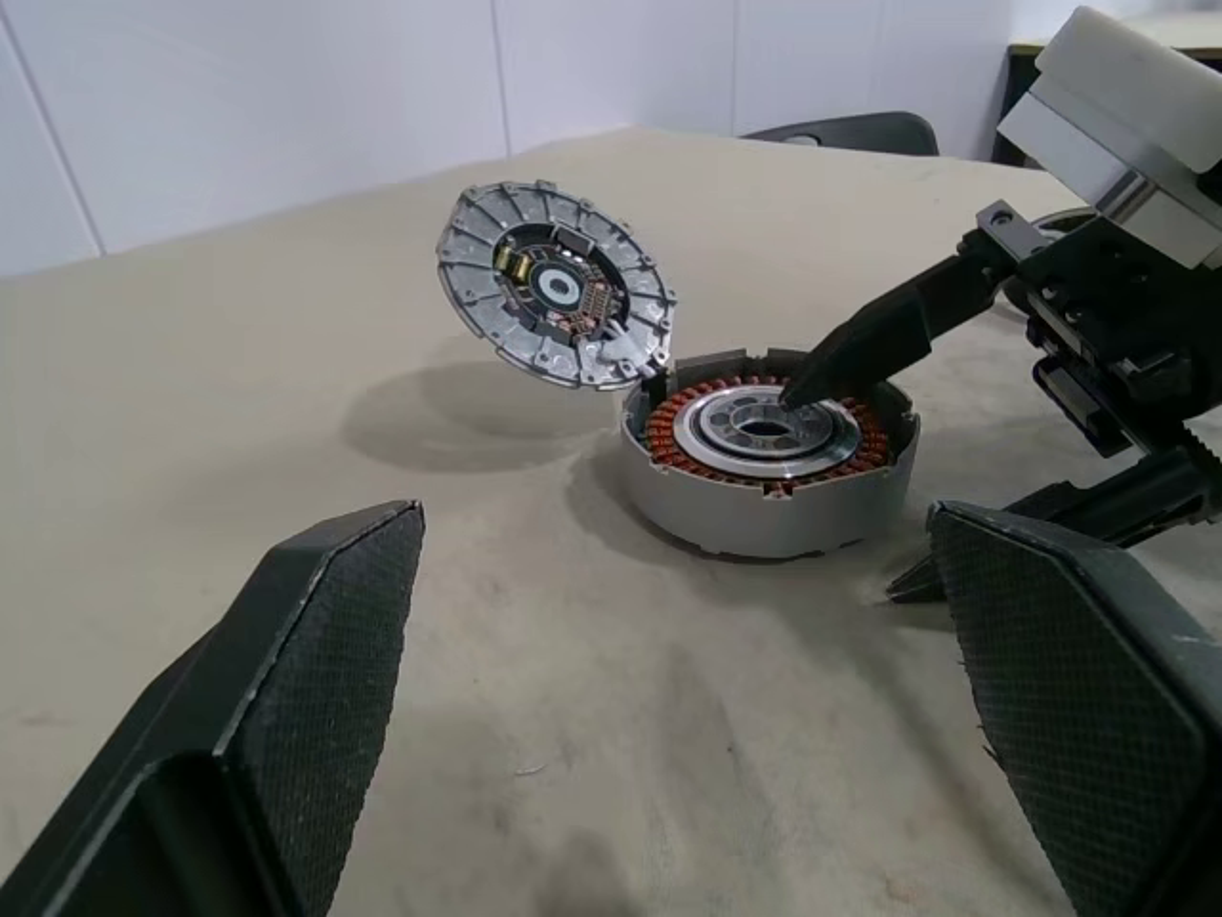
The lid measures 8.7 centimetres across.
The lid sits 26.9 centimetres from the camera.
